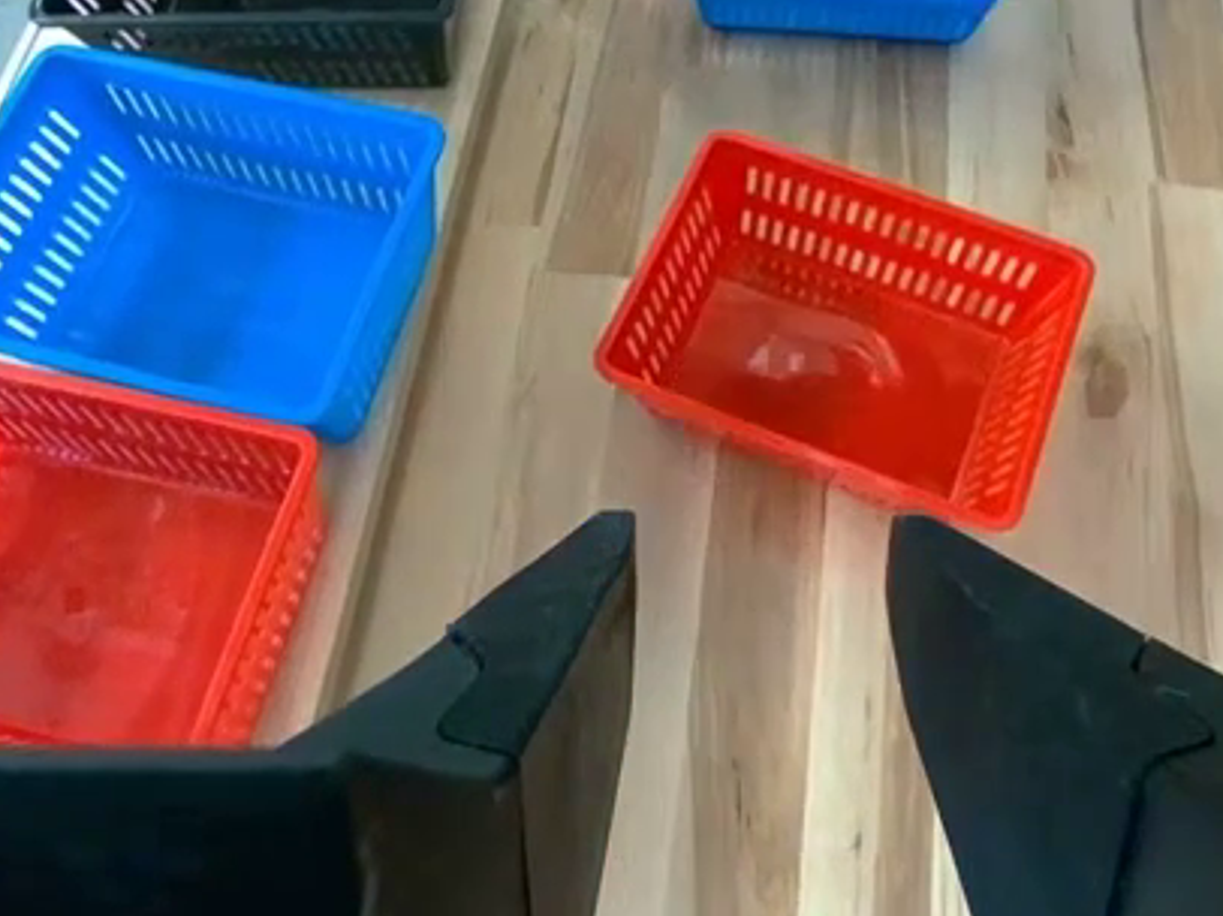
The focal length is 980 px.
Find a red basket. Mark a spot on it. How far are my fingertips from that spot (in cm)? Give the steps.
Where the fingertips would meet: pixel (782, 563), depth ≈ 11.0 cm
Red basket: pixel (847, 320), depth ≈ 40.7 cm
Forward = object depth - fingertip depth = 40.7 - 11.0 = 29.7 cm
Right of the fingertips ≈ 5.5 cm
Down from the fingertips ≈ -4.9 cm
Straight-line distance = √(forward² + right² + down²) = √(29.7² + 5.5² + (-4.9)²) = 30.6 cm
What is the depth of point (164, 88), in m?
0.347
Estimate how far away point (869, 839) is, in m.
0.333
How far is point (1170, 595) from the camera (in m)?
0.363
